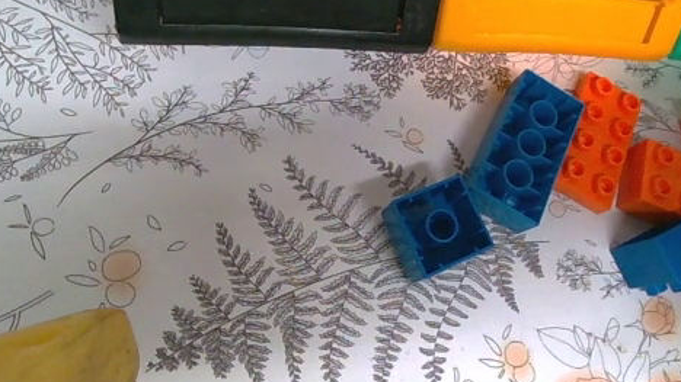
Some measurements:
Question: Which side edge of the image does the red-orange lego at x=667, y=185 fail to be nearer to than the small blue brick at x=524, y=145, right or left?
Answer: left

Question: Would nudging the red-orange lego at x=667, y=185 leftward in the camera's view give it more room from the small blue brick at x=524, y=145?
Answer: no

